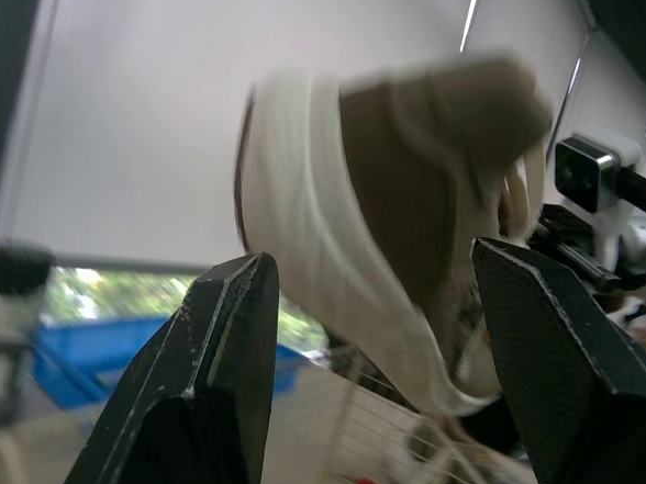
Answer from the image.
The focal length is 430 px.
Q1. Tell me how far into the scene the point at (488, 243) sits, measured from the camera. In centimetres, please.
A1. 9.8 centimetres.

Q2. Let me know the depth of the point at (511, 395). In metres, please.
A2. I'd estimate 0.082 metres.

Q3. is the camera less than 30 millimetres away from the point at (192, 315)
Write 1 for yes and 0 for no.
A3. 0

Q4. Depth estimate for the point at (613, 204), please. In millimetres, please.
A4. It's 275 millimetres away.

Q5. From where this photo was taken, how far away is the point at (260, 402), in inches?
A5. The depth is 3.0 inches.

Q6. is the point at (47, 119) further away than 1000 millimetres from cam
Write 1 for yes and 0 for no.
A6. 0

